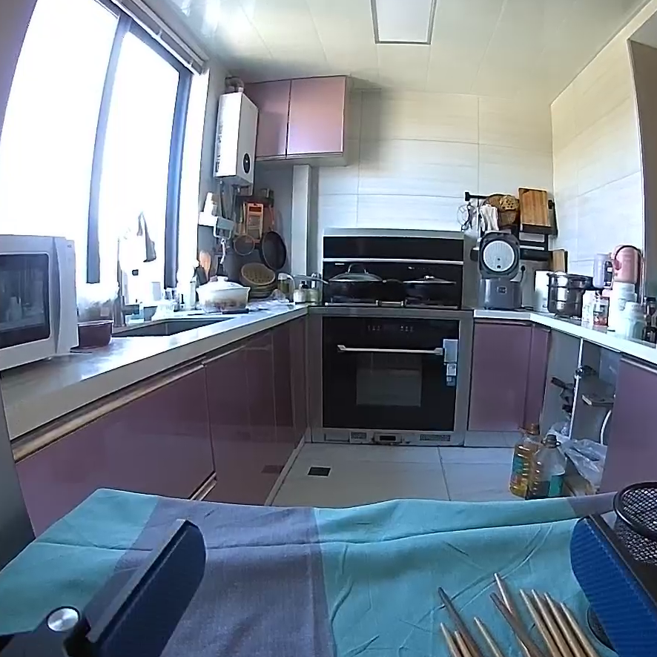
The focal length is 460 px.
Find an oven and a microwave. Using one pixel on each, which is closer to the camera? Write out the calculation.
Oven: pixel (388, 370), depth: about 249.3 cm
Microwave: pixel (33, 269), depth: about 64.5 cm
Comparison: 64.5 < 249.3
Closer: microwave
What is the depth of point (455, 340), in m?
2.432
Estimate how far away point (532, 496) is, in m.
1.876
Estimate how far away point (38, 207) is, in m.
1.102
